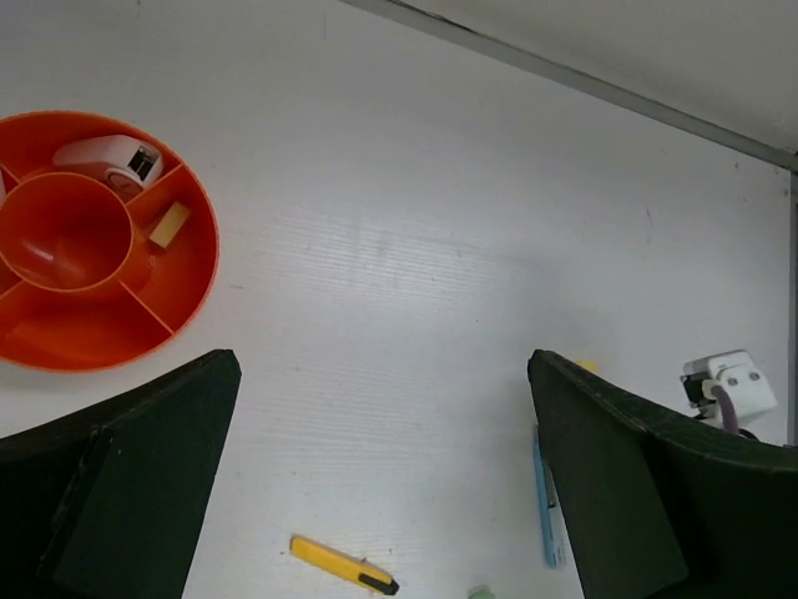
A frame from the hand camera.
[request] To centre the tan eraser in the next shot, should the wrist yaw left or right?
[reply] Left.
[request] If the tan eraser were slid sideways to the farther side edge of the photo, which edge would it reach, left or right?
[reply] Right.
